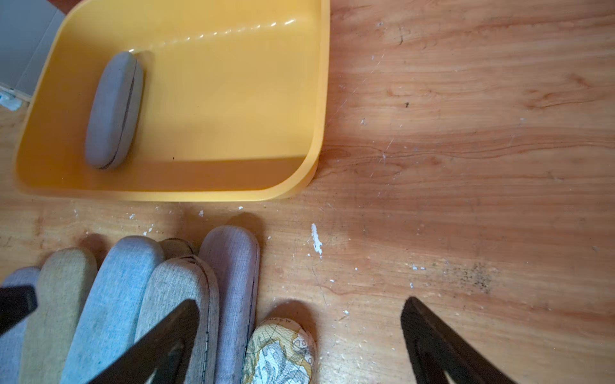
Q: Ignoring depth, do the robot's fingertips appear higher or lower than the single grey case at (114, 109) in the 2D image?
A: The robot's fingertips are lower in the 2D image.
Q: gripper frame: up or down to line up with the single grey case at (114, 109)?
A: It's up in the gripper's frame.
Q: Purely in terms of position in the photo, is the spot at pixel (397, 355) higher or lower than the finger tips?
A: In the photo, the spot at pixel (397, 355) appears lower than the finger tips.
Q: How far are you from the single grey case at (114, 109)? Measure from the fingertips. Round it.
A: It measures 34 centimetres.
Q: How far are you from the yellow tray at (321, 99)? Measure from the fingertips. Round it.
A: It measures 13 centimetres.
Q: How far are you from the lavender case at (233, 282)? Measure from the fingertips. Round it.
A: It measures 12 centimetres.
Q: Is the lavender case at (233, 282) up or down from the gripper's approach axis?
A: Shift down.
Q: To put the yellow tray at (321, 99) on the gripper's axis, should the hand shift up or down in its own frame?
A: Go up.
